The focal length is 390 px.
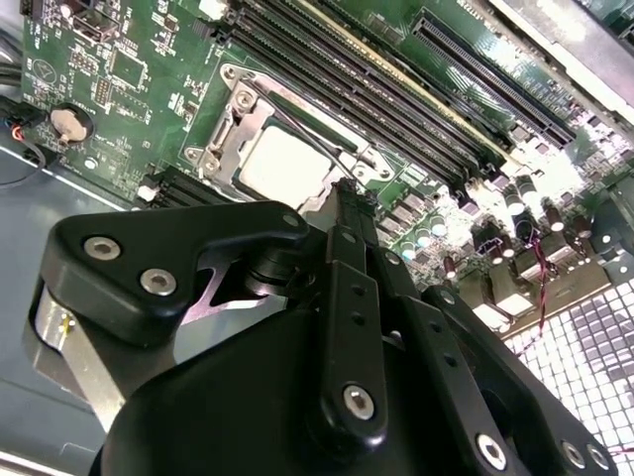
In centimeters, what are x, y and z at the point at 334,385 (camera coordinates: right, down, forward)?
(0.3, 2.4, 6.3)

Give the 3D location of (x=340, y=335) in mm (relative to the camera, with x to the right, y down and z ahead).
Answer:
(5, 19, 74)

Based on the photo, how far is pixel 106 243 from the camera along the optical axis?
75 mm

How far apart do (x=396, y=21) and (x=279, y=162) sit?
0.284 ft

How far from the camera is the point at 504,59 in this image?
166 mm

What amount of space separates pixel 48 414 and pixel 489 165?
0.757 feet

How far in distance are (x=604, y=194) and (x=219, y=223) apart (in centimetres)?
20.4

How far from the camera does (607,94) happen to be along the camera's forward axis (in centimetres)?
10.5

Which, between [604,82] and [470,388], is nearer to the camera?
[470,388]

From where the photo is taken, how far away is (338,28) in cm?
13.8

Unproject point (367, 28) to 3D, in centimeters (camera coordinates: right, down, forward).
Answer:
(2.2, -8.8, 16.6)

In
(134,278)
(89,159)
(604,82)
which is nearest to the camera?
(134,278)

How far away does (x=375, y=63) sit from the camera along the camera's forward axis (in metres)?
0.17

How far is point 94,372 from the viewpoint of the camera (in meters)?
0.07

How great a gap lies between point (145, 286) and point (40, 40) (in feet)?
0.64

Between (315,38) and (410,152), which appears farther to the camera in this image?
(410,152)

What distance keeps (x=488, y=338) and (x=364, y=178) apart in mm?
123

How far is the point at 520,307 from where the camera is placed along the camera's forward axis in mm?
227

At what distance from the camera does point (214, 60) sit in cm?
18.7

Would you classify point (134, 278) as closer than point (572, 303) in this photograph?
Yes

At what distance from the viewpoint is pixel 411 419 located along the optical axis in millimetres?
73

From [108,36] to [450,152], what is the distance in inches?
6.78

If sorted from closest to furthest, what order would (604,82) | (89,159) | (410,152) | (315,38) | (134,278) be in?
(134,278)
(604,82)
(315,38)
(410,152)
(89,159)
